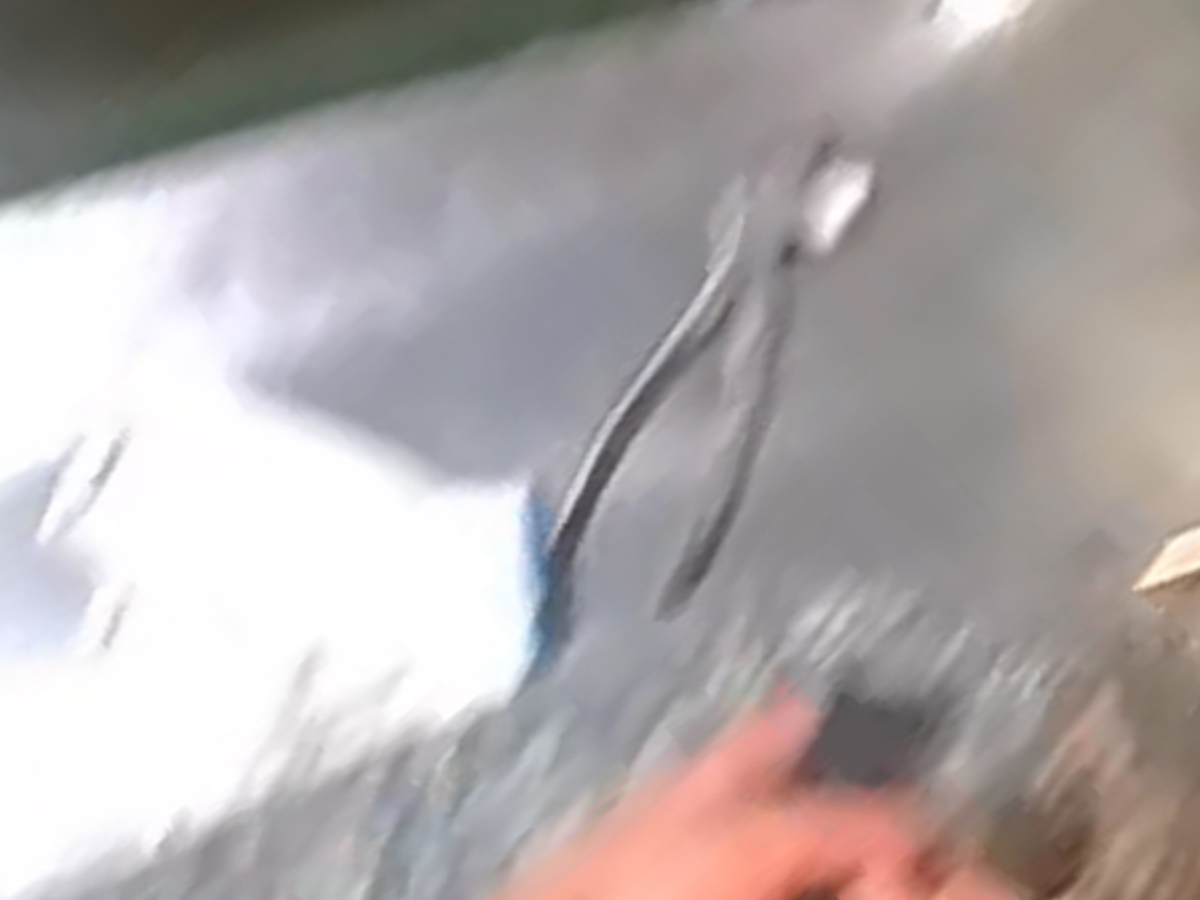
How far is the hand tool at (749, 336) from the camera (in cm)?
63.8
